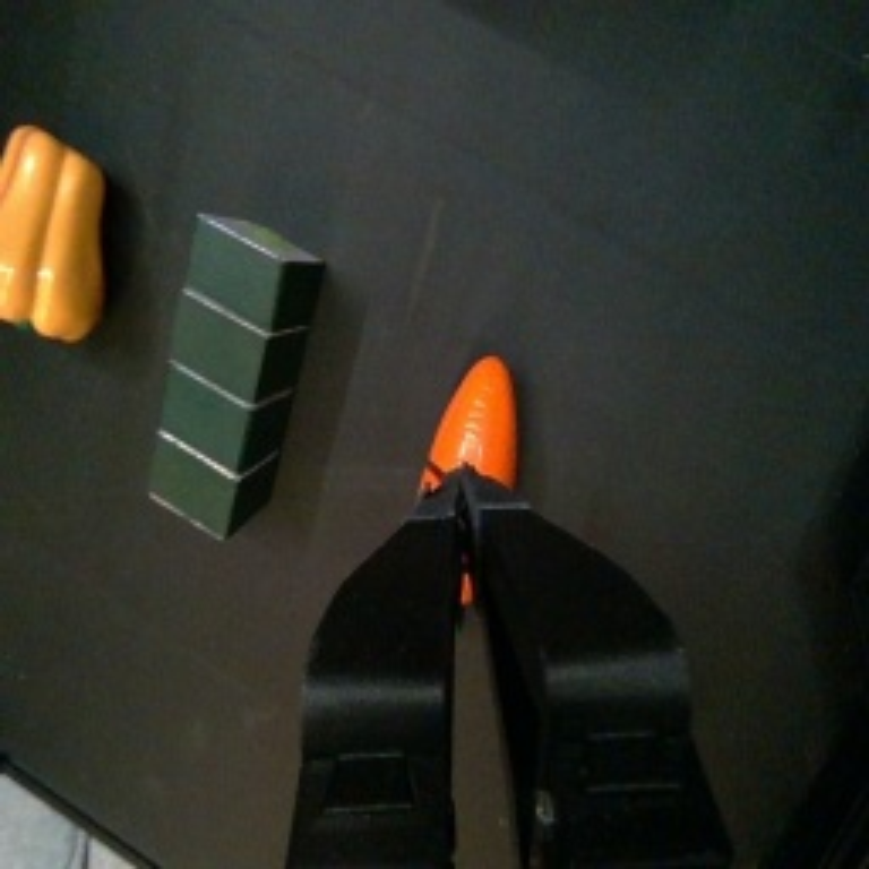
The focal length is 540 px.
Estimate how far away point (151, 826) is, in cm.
29.7
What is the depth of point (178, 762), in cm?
28.3
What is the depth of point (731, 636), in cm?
20.8
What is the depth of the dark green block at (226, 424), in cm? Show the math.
Physical size ~ 4.4 cm
Edge pixels: (164, 409), (279, 437)
Size in pixels = sqrt((279 - 164)**2 + (437 - 409)**2) = 118 px
Depth = focal length * physical size / size in pixels = 540 * 4.4 / 118 = 20.1 cm
